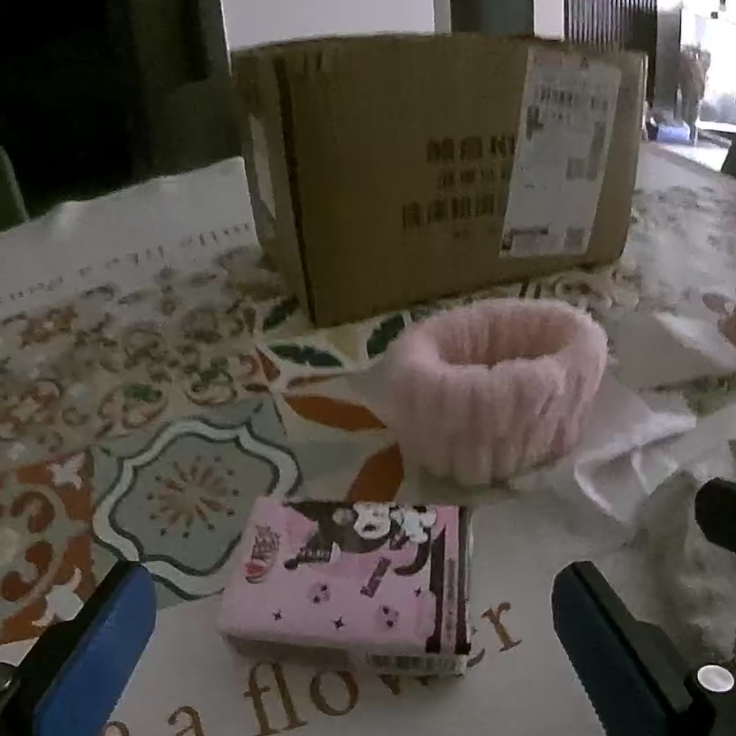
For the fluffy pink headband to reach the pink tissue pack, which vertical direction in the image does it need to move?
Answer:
down
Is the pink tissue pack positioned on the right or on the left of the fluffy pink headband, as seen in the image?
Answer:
left
